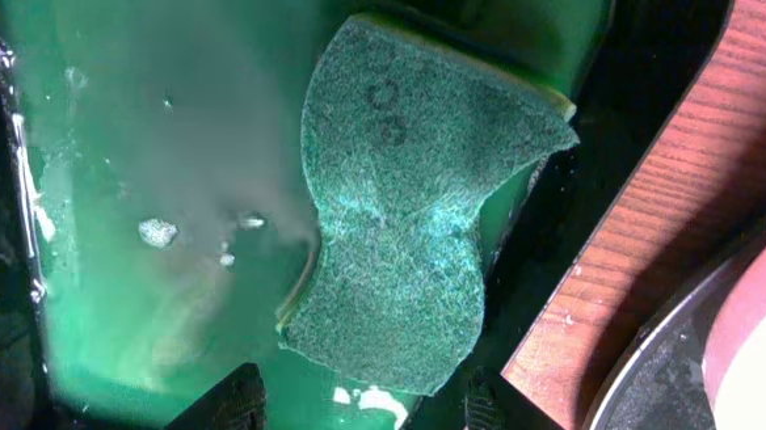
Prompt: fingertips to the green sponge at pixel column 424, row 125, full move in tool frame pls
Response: Approximately 0.6 in right, 1.9 in up and 1.7 in forward.

